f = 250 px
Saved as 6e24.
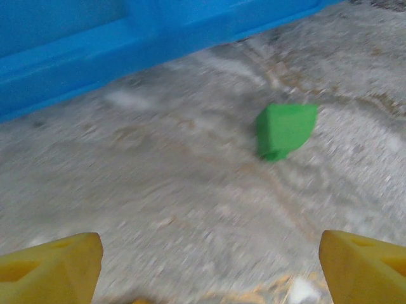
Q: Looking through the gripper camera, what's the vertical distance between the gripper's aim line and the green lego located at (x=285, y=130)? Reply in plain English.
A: Just 1.9 cm up.
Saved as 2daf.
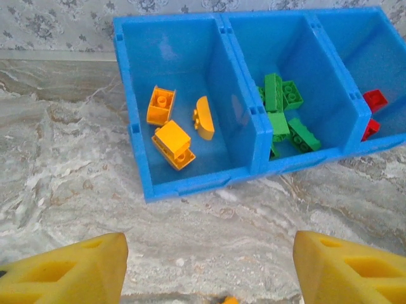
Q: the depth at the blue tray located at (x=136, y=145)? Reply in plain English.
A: It's about 26.6 cm away.
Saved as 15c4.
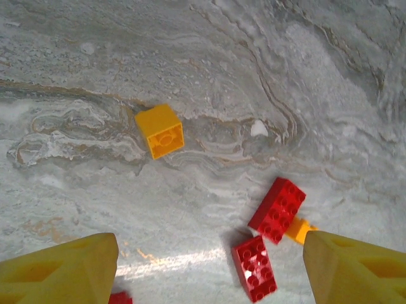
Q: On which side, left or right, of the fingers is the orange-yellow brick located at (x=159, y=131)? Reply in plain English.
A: Left, no doubt.
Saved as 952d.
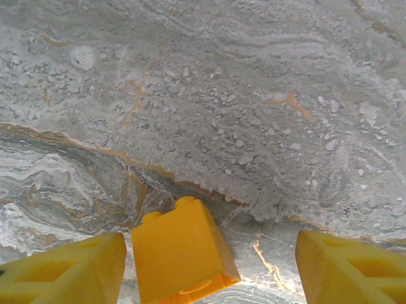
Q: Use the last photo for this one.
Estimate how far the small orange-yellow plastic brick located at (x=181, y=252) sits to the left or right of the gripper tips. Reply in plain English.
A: 1.0 cm to the left, roughly.
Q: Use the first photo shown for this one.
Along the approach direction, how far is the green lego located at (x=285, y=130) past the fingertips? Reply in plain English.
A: Approximately 7.4 cm.
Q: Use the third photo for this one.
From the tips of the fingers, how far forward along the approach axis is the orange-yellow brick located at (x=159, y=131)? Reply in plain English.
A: About 12.0 cm along the axis.
